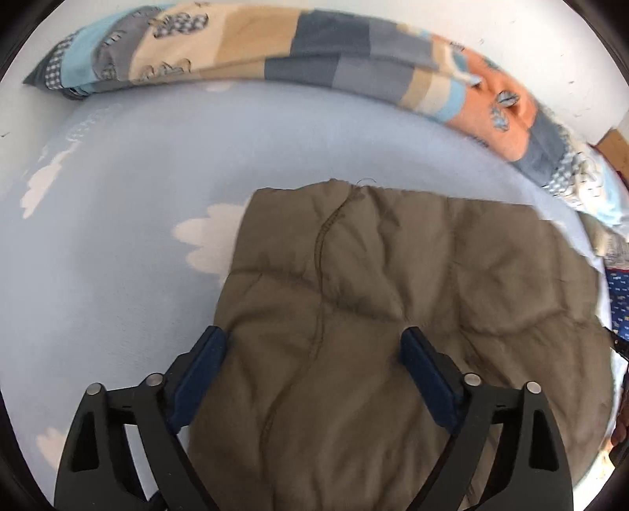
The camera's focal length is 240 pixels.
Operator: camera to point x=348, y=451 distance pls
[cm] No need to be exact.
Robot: 9
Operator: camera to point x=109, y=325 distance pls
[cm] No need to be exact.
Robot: 14
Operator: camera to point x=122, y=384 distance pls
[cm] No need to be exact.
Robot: 12
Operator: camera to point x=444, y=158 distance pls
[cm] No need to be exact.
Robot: 28
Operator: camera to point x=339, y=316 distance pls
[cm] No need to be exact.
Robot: 12
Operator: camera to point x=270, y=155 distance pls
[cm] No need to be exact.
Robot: 23
